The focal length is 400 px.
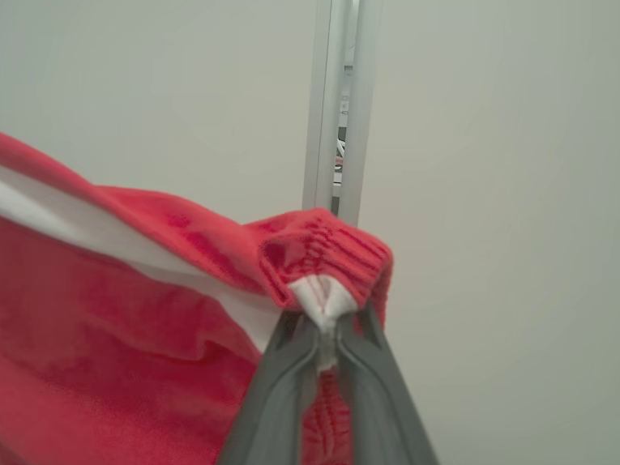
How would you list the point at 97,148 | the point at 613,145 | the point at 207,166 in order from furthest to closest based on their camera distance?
the point at 97,148 > the point at 207,166 > the point at 613,145

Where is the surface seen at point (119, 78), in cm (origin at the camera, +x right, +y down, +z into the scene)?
(-30.0, -24.4, 63.0)

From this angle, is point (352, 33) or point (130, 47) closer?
point (352, 33)

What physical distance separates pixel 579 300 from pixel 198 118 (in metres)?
0.535

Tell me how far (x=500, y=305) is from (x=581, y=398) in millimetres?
129

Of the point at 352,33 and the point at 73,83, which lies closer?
the point at 352,33

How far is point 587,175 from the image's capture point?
404mm

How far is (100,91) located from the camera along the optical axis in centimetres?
64.9

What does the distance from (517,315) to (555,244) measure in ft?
0.298

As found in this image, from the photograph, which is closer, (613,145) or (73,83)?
(613,145)

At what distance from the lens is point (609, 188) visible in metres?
0.397

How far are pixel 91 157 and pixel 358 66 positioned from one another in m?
0.471

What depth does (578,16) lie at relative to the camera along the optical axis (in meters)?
0.387

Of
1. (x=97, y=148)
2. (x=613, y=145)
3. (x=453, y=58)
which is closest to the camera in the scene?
(x=613, y=145)

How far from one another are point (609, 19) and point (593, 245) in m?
0.230

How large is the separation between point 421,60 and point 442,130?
0.086 metres

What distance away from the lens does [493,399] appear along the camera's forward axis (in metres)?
0.475

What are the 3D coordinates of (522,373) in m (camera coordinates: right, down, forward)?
(0.244, 0.163, 0.456)

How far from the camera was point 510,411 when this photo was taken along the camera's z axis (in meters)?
0.468

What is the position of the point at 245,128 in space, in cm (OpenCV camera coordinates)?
(-8.9, -14.4, 55.4)

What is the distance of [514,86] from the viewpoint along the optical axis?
0.423 meters

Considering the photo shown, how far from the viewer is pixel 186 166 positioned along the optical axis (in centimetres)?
60.1

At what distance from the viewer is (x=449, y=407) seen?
0.501m
